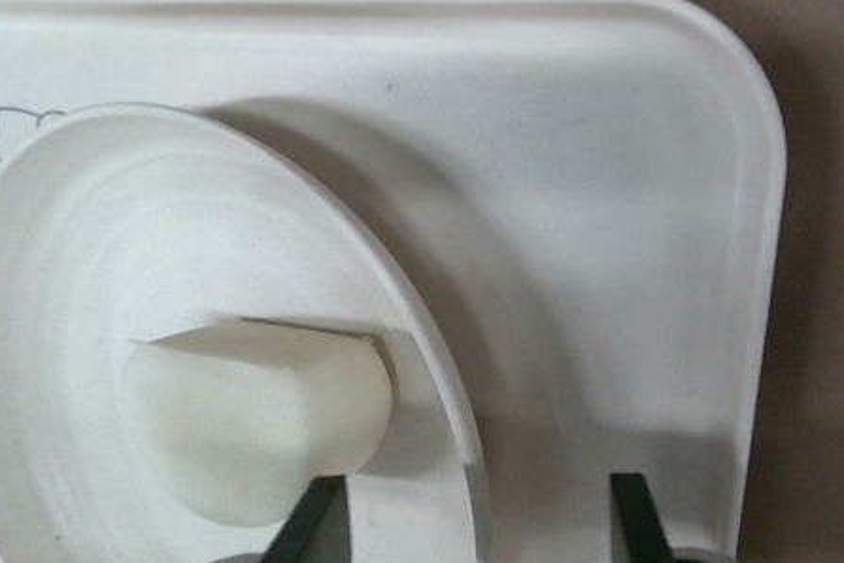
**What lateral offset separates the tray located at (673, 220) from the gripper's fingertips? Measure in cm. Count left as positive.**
-4.2

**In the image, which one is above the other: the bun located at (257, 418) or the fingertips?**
the bun located at (257, 418)

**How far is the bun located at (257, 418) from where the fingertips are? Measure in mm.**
53

